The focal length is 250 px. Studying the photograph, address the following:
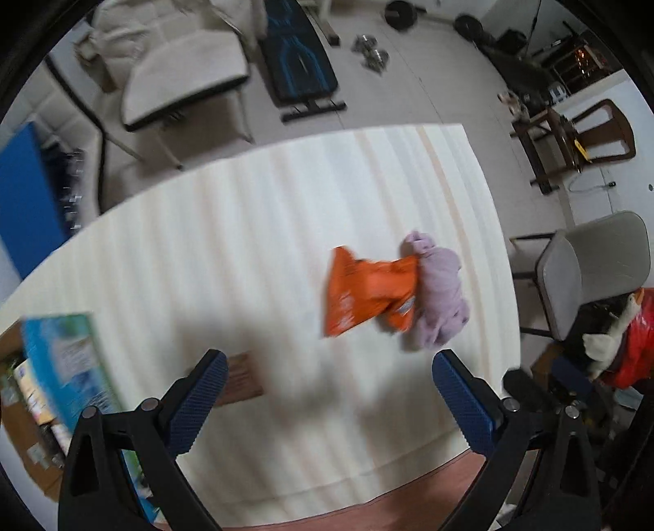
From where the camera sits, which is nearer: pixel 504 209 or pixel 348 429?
pixel 348 429

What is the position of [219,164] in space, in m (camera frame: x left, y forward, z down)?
(0.108, 0.218, -0.112)

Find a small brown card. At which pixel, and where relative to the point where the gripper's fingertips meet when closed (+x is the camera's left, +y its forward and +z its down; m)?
(241, 380), offset (0.083, 0.089, 0.067)

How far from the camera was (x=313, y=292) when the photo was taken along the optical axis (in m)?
0.232

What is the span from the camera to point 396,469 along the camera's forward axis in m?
0.246

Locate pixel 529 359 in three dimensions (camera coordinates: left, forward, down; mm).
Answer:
(-1257, 1111, 517)

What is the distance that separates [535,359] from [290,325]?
1.697 meters

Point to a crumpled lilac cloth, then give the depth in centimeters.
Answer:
(440, 294), 20.9 centimeters

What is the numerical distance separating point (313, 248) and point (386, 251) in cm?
7.3

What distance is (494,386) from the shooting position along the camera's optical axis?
0.267 metres

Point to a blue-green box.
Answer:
[70, 360]

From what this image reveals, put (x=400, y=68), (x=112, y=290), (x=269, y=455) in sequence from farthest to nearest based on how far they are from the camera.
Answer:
(x=400, y=68)
(x=269, y=455)
(x=112, y=290)

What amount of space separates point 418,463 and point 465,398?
0.285 m

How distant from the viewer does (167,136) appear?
2.788ft

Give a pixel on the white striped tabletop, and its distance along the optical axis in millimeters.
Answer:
(229,245), 220 millimeters

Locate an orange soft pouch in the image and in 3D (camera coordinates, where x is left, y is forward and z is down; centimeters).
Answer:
(368, 292), at (-3.3, 20.0, 1.3)

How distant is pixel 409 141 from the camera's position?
0.822 feet

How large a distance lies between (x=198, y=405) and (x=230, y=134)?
44.69 inches

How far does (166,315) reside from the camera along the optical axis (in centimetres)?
20.9

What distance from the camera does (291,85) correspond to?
0.847m

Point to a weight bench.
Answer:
(299, 57)

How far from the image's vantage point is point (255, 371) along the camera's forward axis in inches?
8.76
